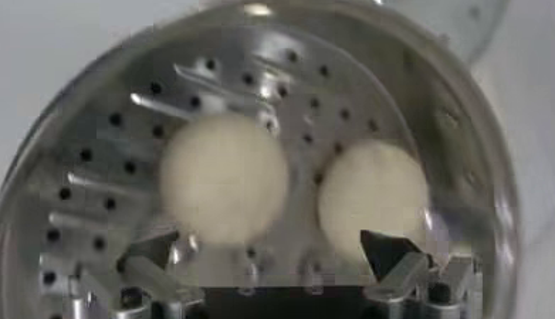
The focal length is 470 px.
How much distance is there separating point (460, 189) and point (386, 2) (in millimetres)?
257

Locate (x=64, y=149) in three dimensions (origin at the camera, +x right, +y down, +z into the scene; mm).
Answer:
(-112, -5, 240)

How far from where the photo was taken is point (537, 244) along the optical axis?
0.635 m

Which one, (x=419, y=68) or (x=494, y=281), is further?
(x=494, y=281)

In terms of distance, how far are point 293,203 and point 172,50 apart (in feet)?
0.404

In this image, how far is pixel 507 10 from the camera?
57.1cm

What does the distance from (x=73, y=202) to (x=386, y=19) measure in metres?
0.192

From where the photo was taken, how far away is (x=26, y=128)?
362 mm

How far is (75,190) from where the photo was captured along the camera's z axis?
0.246 meters

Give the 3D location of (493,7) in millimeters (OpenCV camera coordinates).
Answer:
(256, -181, 562)

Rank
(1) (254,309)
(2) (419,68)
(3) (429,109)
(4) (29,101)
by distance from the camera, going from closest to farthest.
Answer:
(1) (254,309), (2) (419,68), (3) (429,109), (4) (29,101)

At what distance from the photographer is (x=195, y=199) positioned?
9.34 inches

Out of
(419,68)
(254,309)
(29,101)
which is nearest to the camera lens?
(254,309)

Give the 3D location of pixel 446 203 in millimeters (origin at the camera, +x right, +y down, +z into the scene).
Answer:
(117, 30, 334)

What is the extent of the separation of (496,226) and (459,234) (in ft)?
0.096

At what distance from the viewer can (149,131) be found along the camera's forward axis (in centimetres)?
26.0

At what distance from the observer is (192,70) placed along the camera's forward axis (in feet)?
0.873

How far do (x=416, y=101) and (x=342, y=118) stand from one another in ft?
0.162

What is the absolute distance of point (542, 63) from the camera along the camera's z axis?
60.8 centimetres

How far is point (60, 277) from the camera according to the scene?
24.7 cm

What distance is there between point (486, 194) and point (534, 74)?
0.382 metres

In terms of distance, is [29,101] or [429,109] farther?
[29,101]

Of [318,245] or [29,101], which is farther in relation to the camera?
[29,101]
